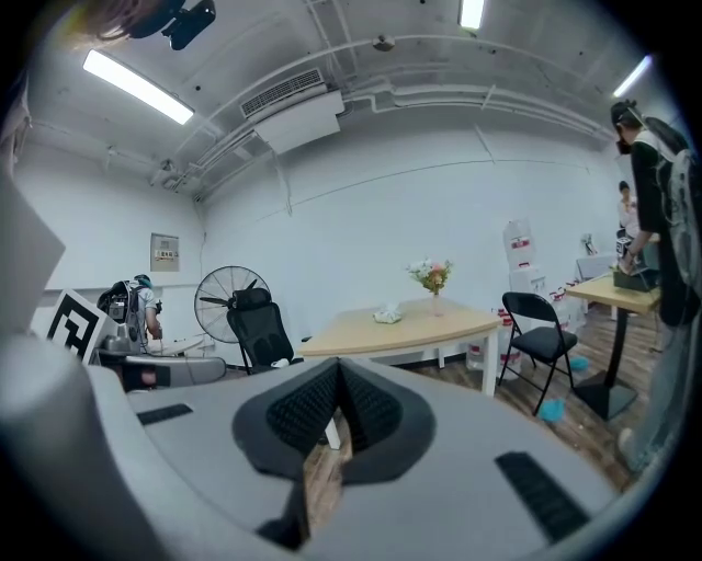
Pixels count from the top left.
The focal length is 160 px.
For this image, determine the depth of the wipe pack at pixel (387, 316).
=> 3.2 feet
For this image, determine the depth of pixel (388, 239).
=> 5.4 feet
For this image, determine the depth of pixel (474, 286).
=> 4.7 feet
For this image, determine the depth of pixel (463, 225).
=> 4.8 feet
For this image, determine the depth of pixel (246, 239).
=> 6.8 feet
